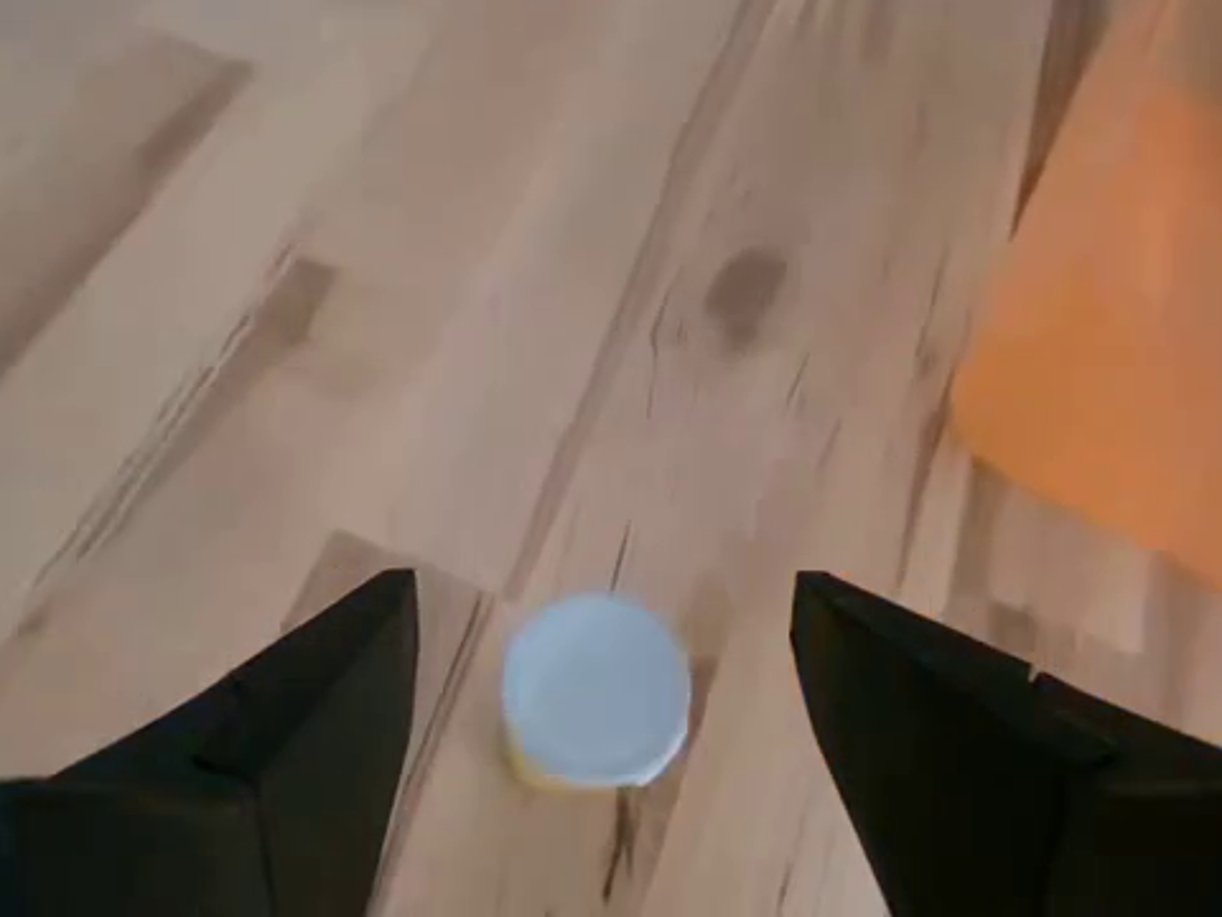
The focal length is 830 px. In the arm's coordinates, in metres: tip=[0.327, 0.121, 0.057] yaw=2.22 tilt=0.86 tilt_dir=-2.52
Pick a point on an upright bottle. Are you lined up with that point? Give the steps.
Upright bottle: pixel (594, 689)
Going straight down, the gripper lands at: (611, 621)
Error right in the image ≈ -0.002 m
Error up in the image ≈ -0.010 m
Image right, in the arm's axes = (cos(yaw), sin(yaw)) = (cos(2.22), sin(2.22)) = (-0.605, 0.797)
Image up, in the arm's axes = (-sin(yaw), cos(yaw)) = (-0.797, -0.605)
Move = error right × image right + error up × image up = -0.002 × (-0.605, 0.797) + (-0.010) × (-0.797, -0.605) = (0.009, 0.004) m
Goal = tip + move = (0.327, 0.121) + (0.009, 0.004) = (0.336, 0.125) m
Length of the move = √(0.009² + 0.004²) = 0.010 m
Lined up (within 0.02 m)? 0.010 < 0.02, so yes
